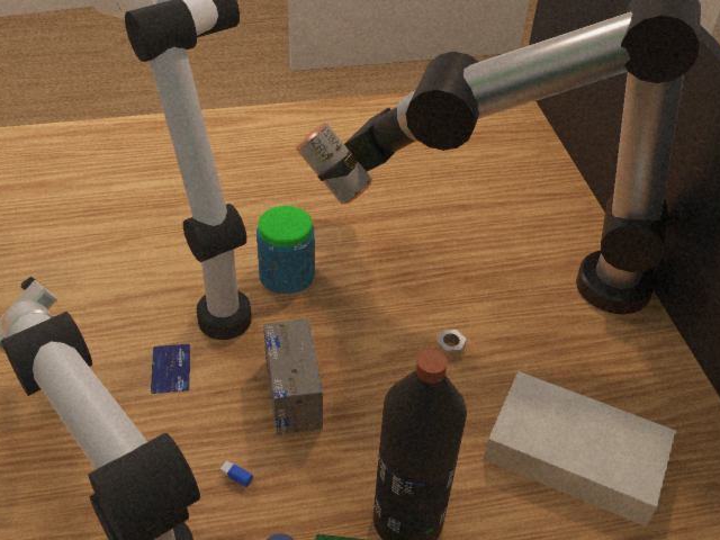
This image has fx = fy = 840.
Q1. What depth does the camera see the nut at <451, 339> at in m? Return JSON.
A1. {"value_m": 1.25}

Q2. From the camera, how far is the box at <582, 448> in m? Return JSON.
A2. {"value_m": 1.08}

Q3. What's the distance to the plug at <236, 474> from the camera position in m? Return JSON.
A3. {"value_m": 1.07}

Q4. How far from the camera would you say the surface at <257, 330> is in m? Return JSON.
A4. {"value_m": 1.26}

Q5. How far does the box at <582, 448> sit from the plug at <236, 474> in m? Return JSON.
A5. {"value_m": 0.44}

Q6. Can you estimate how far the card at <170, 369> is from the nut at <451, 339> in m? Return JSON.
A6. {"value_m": 0.41}

